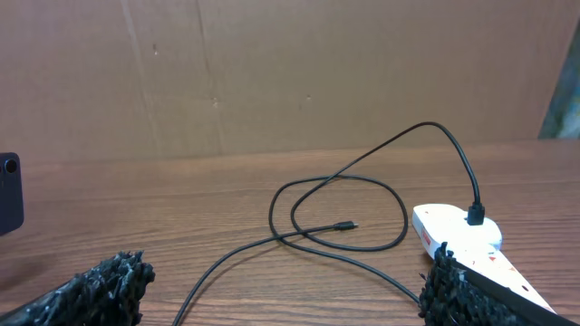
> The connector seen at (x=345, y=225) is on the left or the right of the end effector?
Right, that's it.
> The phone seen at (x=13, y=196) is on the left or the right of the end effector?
Left, that's it.
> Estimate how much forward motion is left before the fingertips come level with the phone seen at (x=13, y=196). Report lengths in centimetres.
Roughly 16.2 centimetres ahead of the tips.
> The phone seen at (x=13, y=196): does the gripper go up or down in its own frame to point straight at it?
The gripper should go down.
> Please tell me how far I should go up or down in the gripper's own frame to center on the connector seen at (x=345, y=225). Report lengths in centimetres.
You'd move 16.8 centimetres down.
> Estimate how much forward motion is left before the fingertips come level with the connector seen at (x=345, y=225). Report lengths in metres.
Close to 0.248 metres.
